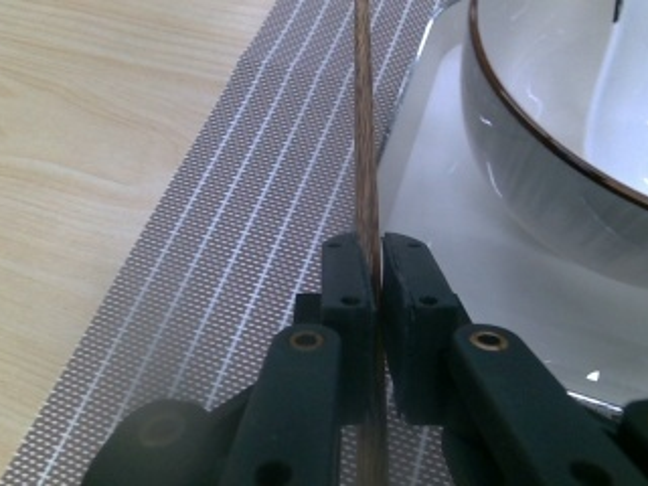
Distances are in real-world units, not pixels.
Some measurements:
Now find how far the spot at pixel (165, 154) is from the spot at pixel (144, 343).
77 millimeters
Where in the image do you see the white plate, and how far from the camera (in mm)? Write 'NOT_FOUND' for anything that's not in the picture.
(468, 264), 144 millimeters
please estimate depth for the spot at pixel (49, 169)
182 millimeters
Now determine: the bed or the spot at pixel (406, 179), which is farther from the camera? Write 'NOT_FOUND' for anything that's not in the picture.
NOT_FOUND
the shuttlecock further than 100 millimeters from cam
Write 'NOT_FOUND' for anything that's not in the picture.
NOT_FOUND
Find a white bowl and give the pixel. Write 'NOT_FOUND' for anything that's not in the picture.
(632, 152)
